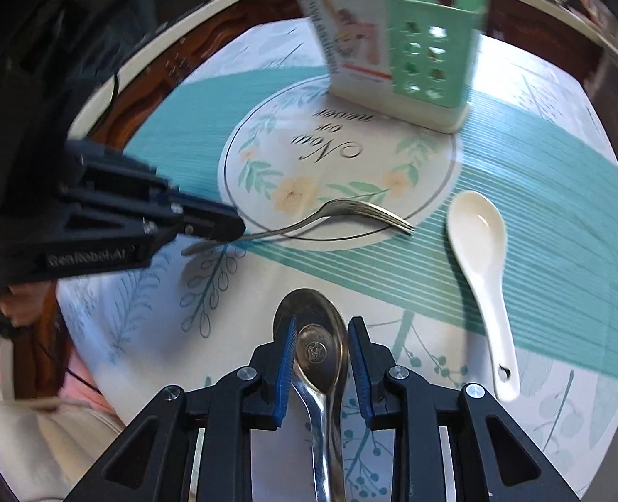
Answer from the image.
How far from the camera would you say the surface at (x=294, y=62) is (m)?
about 0.237 m
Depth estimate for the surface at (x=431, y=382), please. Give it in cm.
about 10.5 cm
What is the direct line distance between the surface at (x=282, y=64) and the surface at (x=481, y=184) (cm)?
about 24.9 cm
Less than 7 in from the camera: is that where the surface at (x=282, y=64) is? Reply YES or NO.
NO
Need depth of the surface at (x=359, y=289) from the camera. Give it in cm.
about 13.2 cm
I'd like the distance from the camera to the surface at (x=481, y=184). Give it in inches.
about 5.3 in
